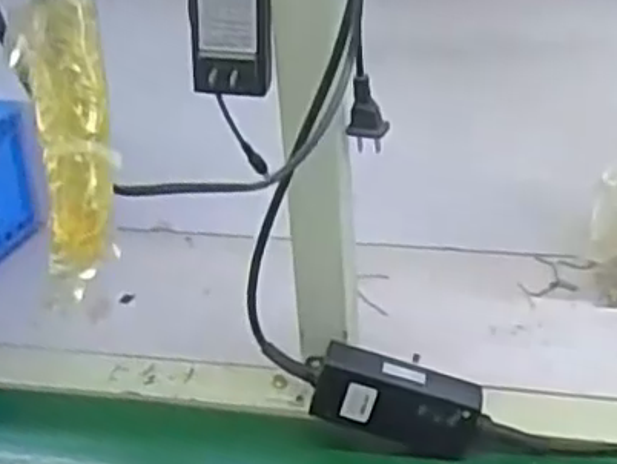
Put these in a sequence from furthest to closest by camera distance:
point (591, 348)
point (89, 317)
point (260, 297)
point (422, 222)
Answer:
point (422, 222), point (89, 317), point (591, 348), point (260, 297)

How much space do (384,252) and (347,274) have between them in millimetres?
294

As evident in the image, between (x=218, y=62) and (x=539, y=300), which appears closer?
(x=218, y=62)

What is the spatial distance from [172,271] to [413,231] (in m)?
0.251

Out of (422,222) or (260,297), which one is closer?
(260,297)

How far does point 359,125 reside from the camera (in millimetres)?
593

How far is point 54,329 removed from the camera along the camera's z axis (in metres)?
0.822

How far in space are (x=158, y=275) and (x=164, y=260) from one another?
0.077 feet

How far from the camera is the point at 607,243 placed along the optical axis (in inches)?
29.71

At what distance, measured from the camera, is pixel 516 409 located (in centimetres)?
63.4

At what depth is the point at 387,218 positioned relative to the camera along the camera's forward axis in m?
0.921

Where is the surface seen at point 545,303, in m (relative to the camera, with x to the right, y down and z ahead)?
(0.217, 0.065, 0.810)

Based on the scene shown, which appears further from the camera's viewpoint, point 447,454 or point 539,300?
point 539,300

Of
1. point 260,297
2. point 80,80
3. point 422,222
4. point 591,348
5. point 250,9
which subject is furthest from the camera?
point 422,222

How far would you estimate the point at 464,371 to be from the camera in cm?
70.7

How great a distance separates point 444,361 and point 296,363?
0.144 metres

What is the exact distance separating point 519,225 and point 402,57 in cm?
23.1

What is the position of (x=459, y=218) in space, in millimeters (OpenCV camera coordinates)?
(163, -14, 962)

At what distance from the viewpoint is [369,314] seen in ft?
2.606

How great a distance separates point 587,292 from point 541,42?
0.281 m

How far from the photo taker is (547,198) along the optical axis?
0.981 meters

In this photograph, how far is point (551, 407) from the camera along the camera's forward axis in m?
0.638

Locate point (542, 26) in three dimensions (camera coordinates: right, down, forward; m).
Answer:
(0.243, -0.213, 0.928)
